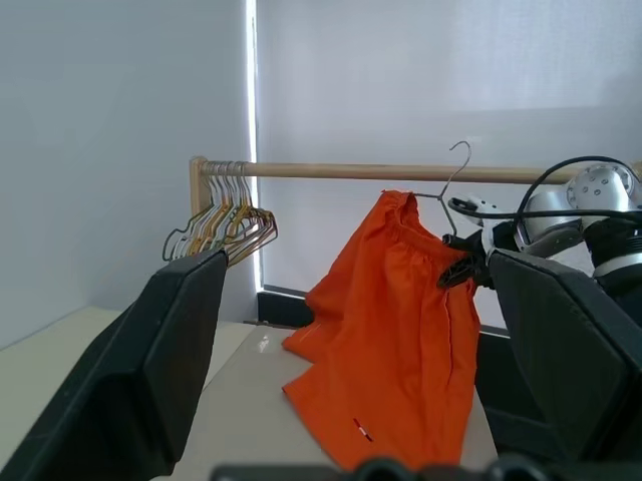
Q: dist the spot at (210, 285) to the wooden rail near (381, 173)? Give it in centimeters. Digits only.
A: 60.4
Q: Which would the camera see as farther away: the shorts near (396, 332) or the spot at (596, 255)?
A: shorts near (396, 332)
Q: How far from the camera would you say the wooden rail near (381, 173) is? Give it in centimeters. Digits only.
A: 66.9
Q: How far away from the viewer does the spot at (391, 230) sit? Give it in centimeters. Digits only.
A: 62.6
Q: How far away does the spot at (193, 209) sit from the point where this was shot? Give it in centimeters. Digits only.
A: 79.4
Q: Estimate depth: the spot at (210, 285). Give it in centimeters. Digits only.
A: 9.1
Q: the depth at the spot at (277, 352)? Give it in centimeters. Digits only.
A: 69.0
